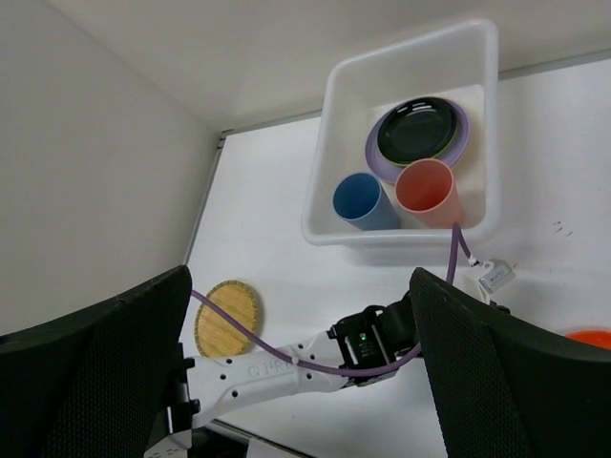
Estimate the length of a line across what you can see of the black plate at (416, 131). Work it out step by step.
Actual size ≈ 14.7 cm
Opposite edges: (378, 141), (456, 118)
Size in pixels = √((456 − 378)² + (141 − 118)²) = 81 px
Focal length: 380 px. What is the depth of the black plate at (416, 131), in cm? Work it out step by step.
Distance = focal length × actual size / size in pixels = 380 × 14.7 / 81 = 69.0 cm
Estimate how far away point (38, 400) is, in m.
0.067
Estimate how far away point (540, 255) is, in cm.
55.0
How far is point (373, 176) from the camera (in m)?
0.604
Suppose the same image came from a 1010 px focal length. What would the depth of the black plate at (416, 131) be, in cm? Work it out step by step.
Distance = focal length × actual size / size in pixels = 1010 × 14.7 / 81 = 183.3 cm
